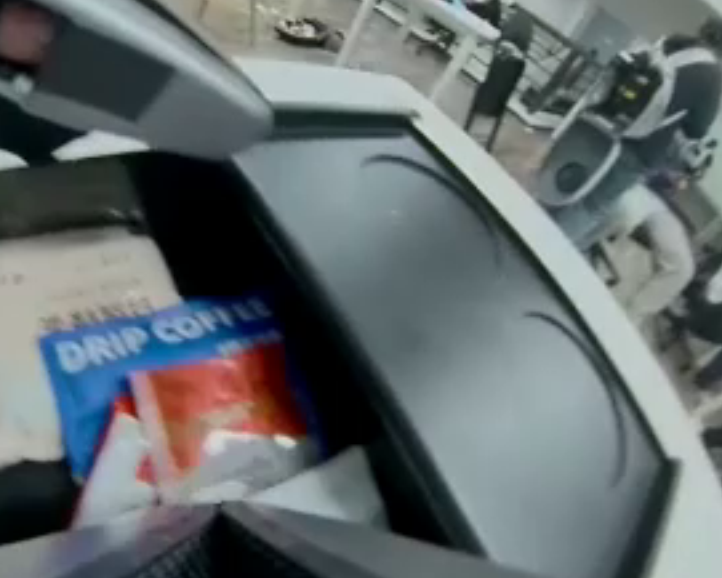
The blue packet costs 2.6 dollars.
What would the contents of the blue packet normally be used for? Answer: Making drip coffee
Work out how far the white packet @ <334, 491> is from the camera's viewpoint. Use cm. Answer: 12.2
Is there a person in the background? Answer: Yes, someone can be seen in the background at the upper right.
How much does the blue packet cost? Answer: 2.6 dollars
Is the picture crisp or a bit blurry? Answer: A bit blurry
